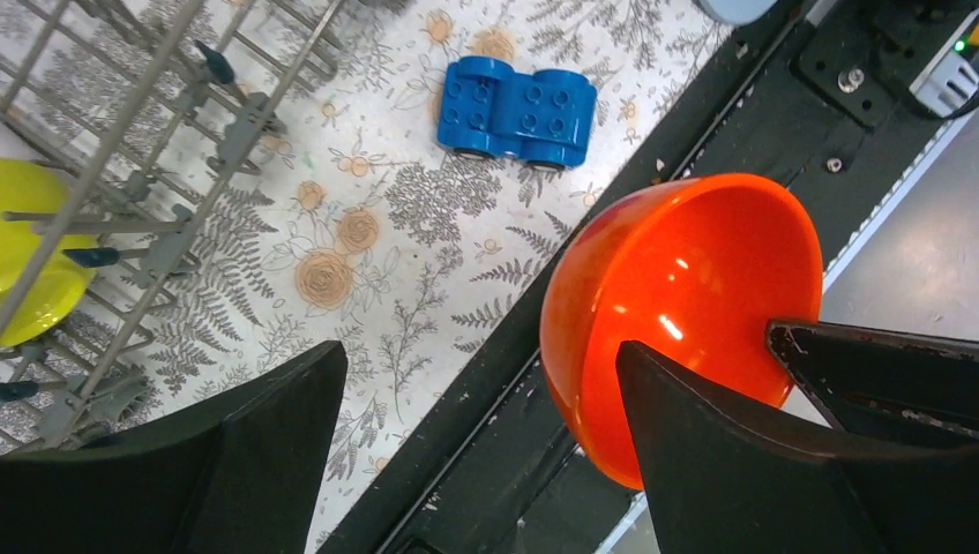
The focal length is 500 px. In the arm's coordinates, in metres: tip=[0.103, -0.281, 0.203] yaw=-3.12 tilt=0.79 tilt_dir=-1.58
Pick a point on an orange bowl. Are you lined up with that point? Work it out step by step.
Orange bowl: at (692, 264)
Where the gripper would land, going straight down: (482, 285)
Offset right in the image: about 0.083 m
Offset up in the image: about 0.021 m
Image right, in the arm's axes = (cos(yaw), sin(yaw)) = (cos(-3.12), sin(-3.12)) = (-1.000, -0.022)
Image up, in the arm's axes = (-sin(yaw), cos(yaw)) = (0.022, -1.000)
Move = offset right * image right + offset up * image up = 0.083 * (-1.000, -0.022) + 0.021 * (0.022, -1.000) = (-0.083, -0.023) m
Target = tip + move = (0.103, -0.281) + (-0.083, -0.023) = (0.020, -0.304) m
Length of the move = sqrt((-0.083)^2 + (-0.023)^2) = 0.086 m
Lined up (within 0.02 m)? 0.086 >= 0.02, so no
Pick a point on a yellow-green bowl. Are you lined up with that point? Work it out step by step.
Yellow-green bowl: at (31, 187)
Where the gripper would land, going straight down: (482, 285)
Offset right in the image: about -0.224 m
Offset up in the image: about 0.058 m
Image right, in the arm's axes = (cos(yaw), sin(yaw)) = (cos(-3.12), sin(-3.12)) = (-1.000, -0.022)
Image up, in the arm's axes = (-sin(yaw), cos(yaw)) = (0.022, -1.000)
Move = offset right * image right + offset up * image up = -0.224 * (-1.000, -0.022) + 0.058 * (0.022, -1.000) = (0.225, -0.053) m
Target = tip + move = (0.103, -0.281) + (0.225, -0.053) = (0.328, -0.334) m
Length of the move = sqrt(0.225^2 + (-0.053)^2) = 0.231 m
Lined up (within 0.02 m)? 0.231 >= 0.02, so no
